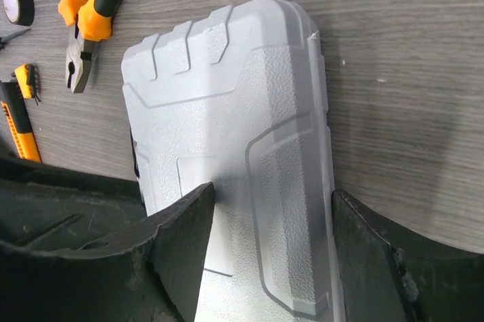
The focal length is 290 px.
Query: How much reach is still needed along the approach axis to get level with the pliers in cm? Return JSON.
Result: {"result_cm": 15.1}
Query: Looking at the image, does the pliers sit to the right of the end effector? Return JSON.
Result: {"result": false}
